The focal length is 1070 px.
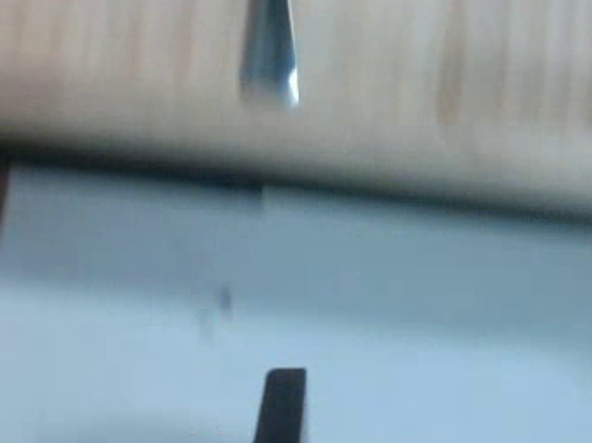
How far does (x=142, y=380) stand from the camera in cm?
39.9

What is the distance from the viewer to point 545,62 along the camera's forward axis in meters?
0.403

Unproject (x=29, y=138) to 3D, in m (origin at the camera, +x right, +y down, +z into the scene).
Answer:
(-0.080, -0.025, 0.328)

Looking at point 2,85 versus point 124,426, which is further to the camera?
point 124,426

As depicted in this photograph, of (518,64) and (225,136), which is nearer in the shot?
(225,136)

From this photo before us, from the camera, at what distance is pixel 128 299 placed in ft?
1.324

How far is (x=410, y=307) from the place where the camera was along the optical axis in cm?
39.6

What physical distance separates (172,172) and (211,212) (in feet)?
0.139

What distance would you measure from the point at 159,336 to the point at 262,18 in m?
0.127

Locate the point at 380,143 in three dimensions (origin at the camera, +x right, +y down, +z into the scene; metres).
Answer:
(0.025, -0.023, 0.315)

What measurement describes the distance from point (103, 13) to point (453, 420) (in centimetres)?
20.4

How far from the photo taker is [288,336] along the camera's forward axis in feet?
1.304

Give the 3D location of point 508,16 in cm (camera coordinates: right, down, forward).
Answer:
(8.1, -7.9, 40.6)

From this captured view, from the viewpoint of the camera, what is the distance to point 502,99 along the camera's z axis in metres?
0.402

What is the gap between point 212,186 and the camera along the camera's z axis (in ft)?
1.286

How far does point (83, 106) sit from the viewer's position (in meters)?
0.320

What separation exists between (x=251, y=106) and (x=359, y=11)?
109 mm

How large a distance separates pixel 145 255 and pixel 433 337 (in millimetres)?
112

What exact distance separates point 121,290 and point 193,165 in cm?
8.6

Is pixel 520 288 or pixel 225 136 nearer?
pixel 225 136

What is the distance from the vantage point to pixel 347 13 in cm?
41.0
